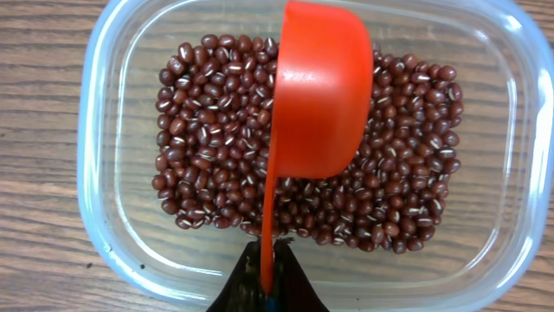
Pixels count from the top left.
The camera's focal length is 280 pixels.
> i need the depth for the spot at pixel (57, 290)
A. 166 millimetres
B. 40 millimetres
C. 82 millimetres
A.
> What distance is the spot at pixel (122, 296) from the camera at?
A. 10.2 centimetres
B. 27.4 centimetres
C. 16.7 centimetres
C.
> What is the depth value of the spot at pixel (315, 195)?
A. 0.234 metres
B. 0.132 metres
B.
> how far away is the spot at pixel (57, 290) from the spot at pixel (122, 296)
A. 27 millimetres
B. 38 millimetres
B.
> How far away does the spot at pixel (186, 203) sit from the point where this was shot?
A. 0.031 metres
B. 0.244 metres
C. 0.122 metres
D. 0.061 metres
C.
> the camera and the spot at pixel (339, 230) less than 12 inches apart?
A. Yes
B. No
A.
